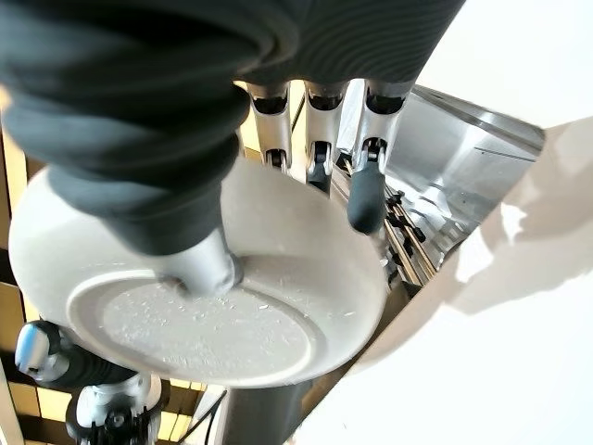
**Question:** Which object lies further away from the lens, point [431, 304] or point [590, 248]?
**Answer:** Point [431, 304]

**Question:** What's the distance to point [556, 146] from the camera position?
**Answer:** 0.136 m

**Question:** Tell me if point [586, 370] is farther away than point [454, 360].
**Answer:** No

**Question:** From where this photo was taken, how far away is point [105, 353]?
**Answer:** 0.165 m

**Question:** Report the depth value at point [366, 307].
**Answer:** 0.128 m

